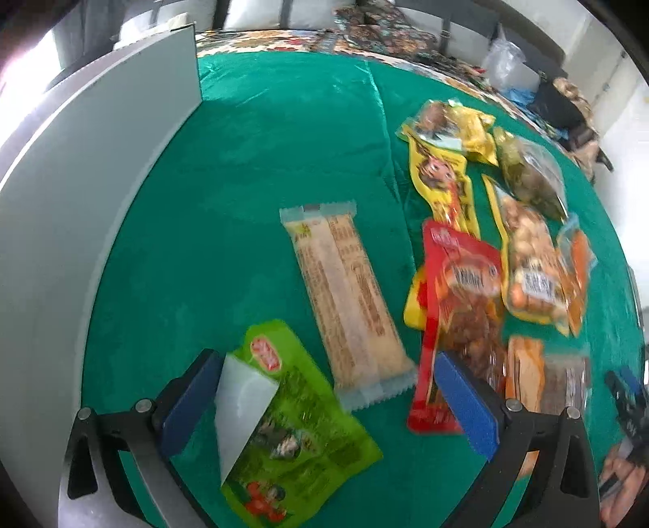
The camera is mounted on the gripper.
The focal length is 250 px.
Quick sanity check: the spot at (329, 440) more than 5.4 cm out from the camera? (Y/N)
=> Y
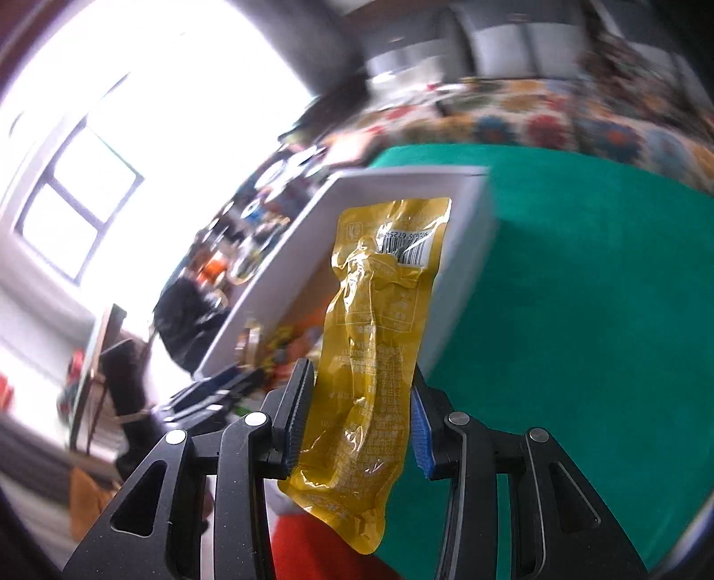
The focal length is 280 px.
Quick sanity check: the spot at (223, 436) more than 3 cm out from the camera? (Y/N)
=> Y
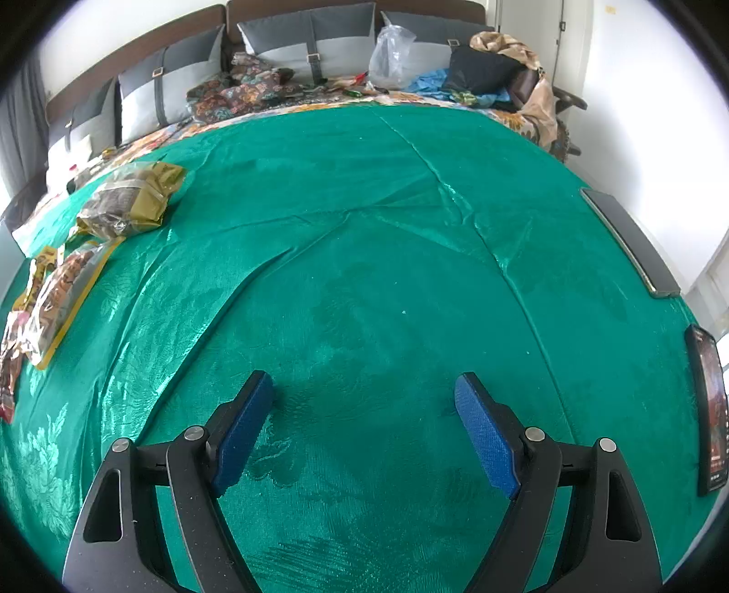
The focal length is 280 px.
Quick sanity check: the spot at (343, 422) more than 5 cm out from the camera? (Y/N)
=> Y
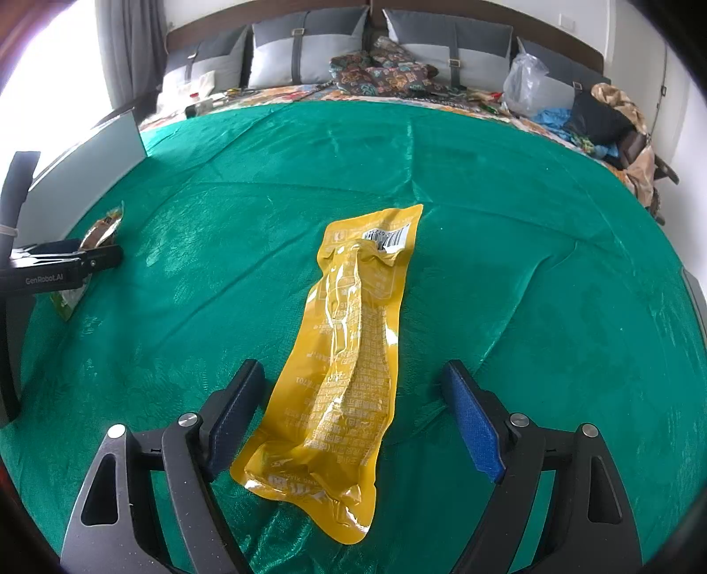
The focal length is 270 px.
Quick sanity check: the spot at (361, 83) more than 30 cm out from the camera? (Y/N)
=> Y
